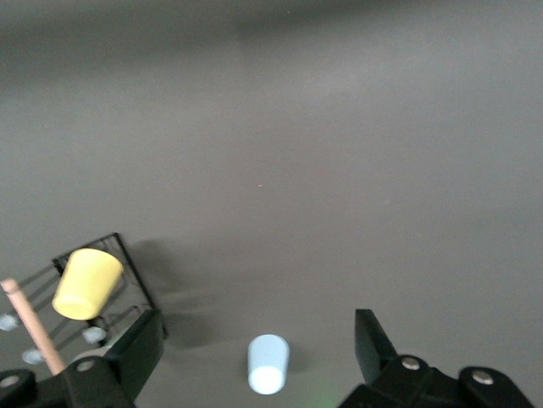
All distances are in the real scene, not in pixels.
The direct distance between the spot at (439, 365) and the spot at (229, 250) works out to 48.3 cm.
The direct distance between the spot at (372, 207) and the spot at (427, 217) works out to 10.3 cm.
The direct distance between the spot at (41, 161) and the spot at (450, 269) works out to 76.5 cm.
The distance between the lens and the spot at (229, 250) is 60.6 cm.
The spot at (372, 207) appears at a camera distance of 58.6 cm.
